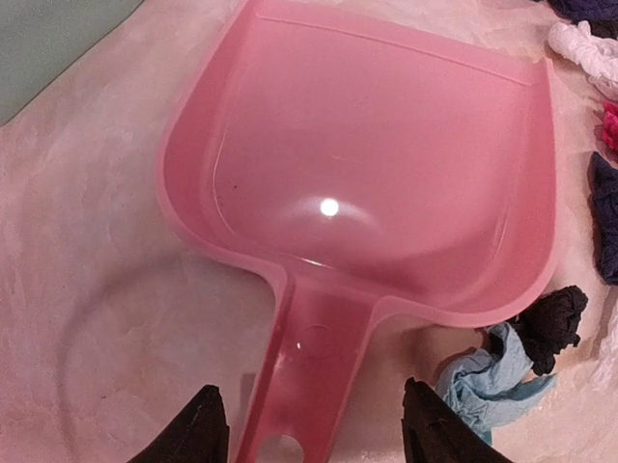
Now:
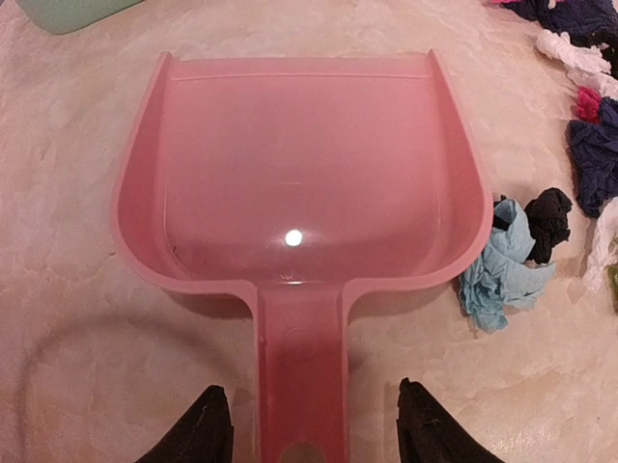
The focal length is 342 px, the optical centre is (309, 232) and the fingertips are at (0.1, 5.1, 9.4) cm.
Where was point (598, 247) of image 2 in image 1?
[613, 333]
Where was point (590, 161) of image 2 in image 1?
[616, 228]
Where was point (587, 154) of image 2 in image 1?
[615, 217]
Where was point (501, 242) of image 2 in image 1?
[482, 383]
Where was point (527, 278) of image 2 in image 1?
[512, 411]
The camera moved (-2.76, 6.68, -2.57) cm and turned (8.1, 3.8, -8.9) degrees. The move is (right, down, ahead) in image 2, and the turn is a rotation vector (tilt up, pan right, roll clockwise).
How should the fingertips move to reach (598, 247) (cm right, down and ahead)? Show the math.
In image 1: (613, 333)
Lens distortion: too large to triangulate
Estimated depth ≈ 12.2 cm
Right of the camera ≈ 13.7 cm
Down from the camera ≈ 0.7 cm
Offset = (right, down, depth) − fingertips = (13.7, 0.7, 12.2) − (0.1, 5.1, 9.4) = (13.6, -4.4, 2.8) cm
Between the fingers? no
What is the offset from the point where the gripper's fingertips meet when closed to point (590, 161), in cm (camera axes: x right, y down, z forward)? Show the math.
In image 1: (616, 228)
Lens distortion: too large to triangulate
Estimated depth ≈ 13.0 cm
Right of the camera ≈ 14.3 cm
Down from the camera ≈ -3.6 cm
Offset = (right, down, depth) − fingertips = (14.3, -3.6, 13.0) − (0.1, 5.1, 9.4) = (14.2, -8.7, 3.6) cm
Between the fingers? no
